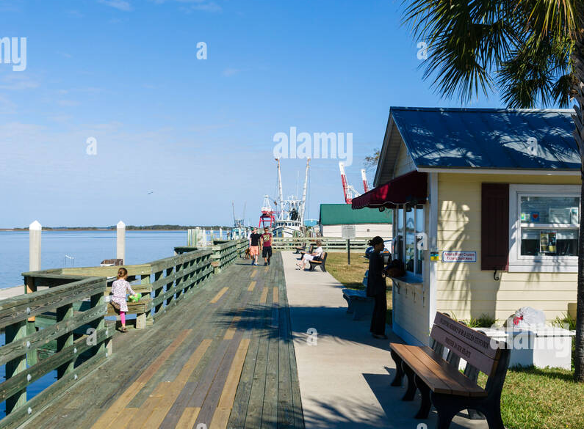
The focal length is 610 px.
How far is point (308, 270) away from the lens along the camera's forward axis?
28.4 metres

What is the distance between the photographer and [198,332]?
37.7 ft

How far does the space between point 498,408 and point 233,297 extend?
39.9ft

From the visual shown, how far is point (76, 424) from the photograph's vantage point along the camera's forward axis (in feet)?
19.8

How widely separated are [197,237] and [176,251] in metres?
4.33

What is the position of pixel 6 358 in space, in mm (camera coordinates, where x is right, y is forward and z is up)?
(-2553, 5663, -1286)

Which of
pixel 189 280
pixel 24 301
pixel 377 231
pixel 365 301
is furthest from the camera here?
pixel 377 231

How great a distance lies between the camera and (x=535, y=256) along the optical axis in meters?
9.80

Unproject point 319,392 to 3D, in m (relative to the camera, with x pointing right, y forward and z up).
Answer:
(0.33, 7.46, -2.14)

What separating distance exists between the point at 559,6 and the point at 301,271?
866 inches

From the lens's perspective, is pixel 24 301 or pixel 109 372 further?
pixel 109 372

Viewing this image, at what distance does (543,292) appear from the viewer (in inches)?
386

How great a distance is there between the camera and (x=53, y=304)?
23.3 feet

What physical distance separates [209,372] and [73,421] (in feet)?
8.00

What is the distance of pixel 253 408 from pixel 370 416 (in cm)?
125

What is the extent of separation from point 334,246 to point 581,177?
40047 millimetres

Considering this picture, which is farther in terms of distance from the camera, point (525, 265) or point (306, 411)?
point (525, 265)

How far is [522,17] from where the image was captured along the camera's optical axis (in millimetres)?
7960

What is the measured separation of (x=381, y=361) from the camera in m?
9.35

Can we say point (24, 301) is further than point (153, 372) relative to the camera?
No

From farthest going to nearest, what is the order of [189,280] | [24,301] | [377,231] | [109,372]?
[377,231]
[189,280]
[109,372]
[24,301]

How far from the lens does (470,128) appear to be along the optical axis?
423 inches

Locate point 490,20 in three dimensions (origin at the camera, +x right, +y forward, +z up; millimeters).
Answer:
(2834, 8510, 2768)
